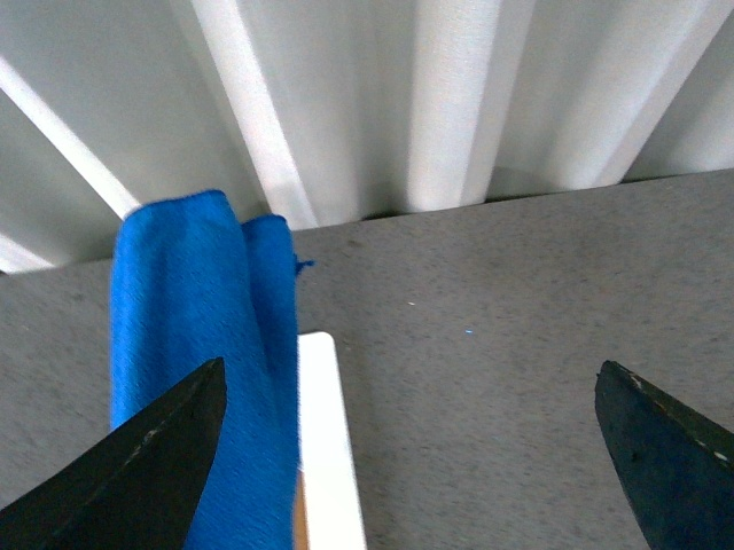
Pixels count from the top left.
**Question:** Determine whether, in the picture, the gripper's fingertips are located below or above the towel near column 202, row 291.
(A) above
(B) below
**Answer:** B

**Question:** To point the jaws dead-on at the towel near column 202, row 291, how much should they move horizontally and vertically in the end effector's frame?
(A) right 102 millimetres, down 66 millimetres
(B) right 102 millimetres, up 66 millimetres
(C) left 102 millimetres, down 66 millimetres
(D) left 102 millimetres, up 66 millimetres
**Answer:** C

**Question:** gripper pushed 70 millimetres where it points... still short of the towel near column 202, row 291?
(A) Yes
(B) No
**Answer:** A

